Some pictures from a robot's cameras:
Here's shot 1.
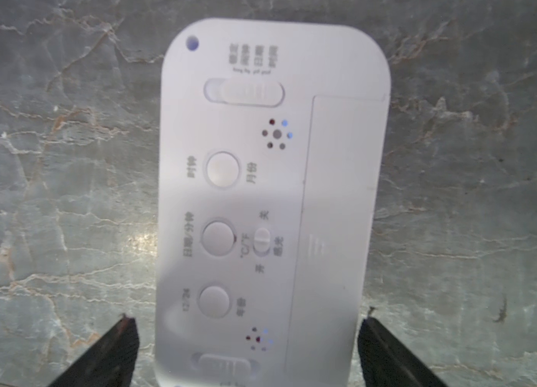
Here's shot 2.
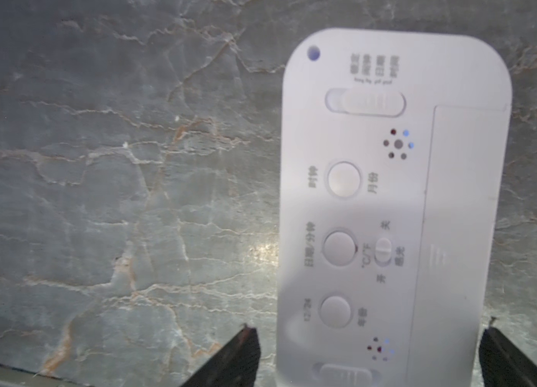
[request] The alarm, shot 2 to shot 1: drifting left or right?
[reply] left
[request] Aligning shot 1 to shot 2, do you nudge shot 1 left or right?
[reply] right
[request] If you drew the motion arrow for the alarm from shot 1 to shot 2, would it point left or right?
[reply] right
